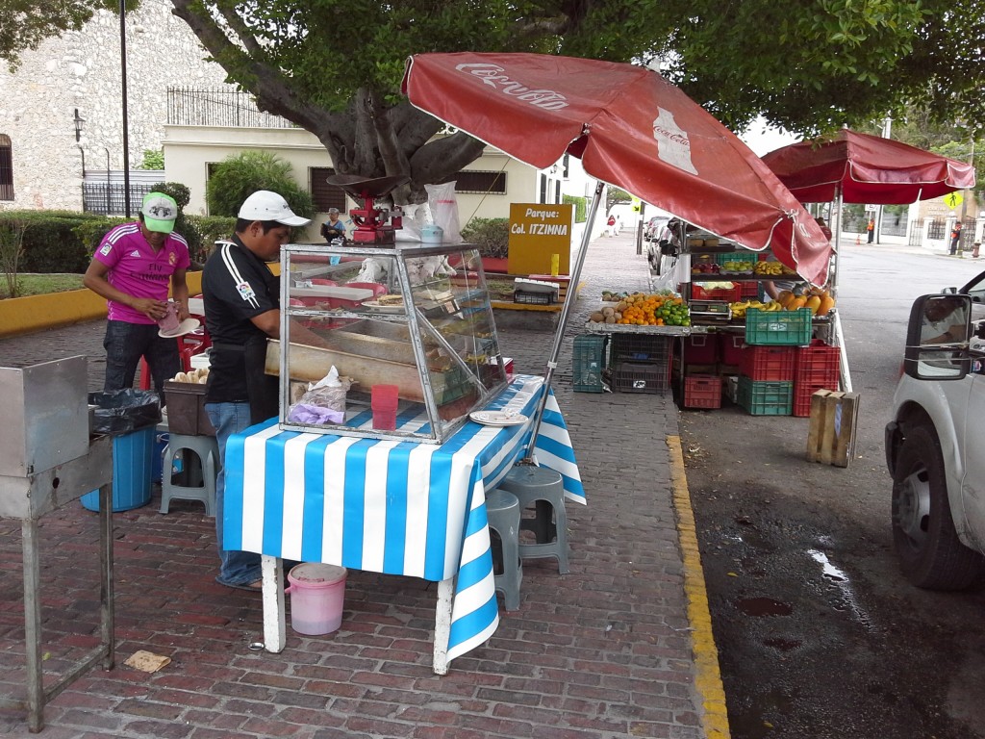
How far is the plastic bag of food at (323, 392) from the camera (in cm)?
369.1
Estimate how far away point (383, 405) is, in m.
3.63
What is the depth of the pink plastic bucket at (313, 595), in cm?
387.5
